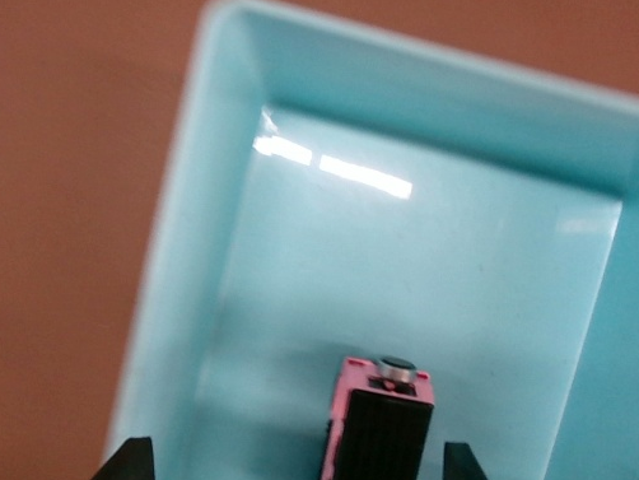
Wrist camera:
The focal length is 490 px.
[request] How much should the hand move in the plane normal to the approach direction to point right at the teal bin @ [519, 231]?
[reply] Right 12.1 cm; up 7.0 cm
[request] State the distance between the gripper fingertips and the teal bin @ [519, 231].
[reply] Approximately 19.5 cm
